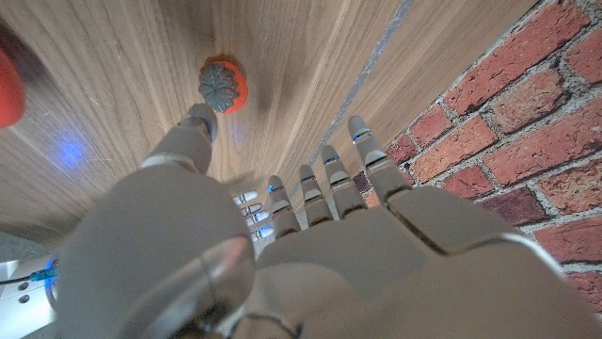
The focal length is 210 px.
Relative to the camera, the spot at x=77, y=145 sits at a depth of 20.8 cm.
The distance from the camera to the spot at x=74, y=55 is 14.8 cm.
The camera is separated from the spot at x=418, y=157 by 52.5 cm.
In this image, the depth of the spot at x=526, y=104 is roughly 34.1 cm.
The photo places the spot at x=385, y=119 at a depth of 43.8 cm.
